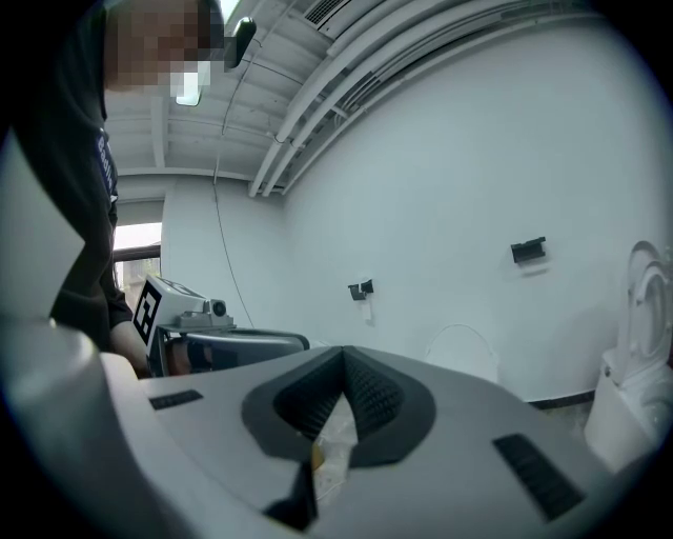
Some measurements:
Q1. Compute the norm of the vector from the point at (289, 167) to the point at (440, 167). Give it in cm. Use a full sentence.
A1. The distance of the point at (289, 167) from the point at (440, 167) is about 204 cm.

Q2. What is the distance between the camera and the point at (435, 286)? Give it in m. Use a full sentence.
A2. The distance from the camera to the point at (435, 286) is 0.92 m.

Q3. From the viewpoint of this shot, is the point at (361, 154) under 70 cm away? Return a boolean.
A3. false

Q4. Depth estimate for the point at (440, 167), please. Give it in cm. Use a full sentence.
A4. The camera is separated from the point at (440, 167) by 82 cm.

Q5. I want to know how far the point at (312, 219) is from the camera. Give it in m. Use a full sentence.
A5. The camera is separated from the point at (312, 219) by 1.75 m.

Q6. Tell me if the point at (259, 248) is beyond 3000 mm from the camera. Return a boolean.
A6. false

